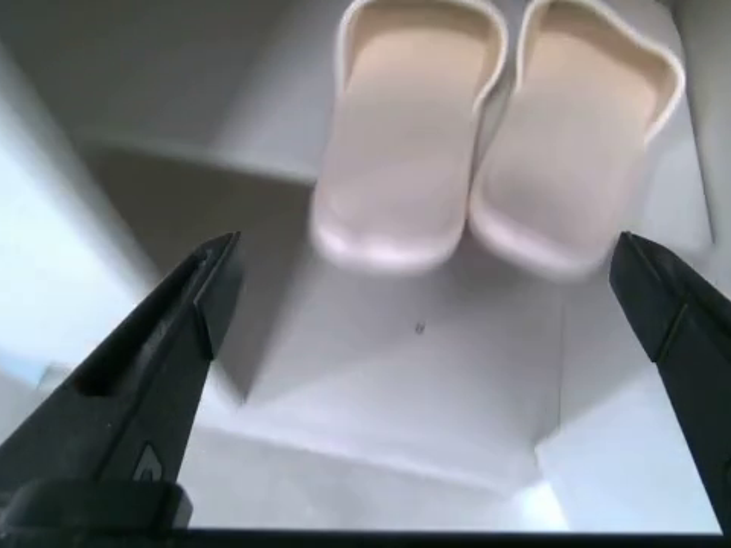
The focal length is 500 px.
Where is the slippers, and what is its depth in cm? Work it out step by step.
Pixel: (504, 133)
Edge pixels: (506, 110), (645, 172)
Apparent span = sqrt((645 - 506)**2 + (172 - 110)**2) = 152 px
Real span ~ 8.0 cm
Depth = focal length * real span / apparent span = 500 * 8.0 / 152 = 26.3 cm
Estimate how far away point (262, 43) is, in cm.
30.0
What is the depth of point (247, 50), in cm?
29.7
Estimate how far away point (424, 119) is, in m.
0.259
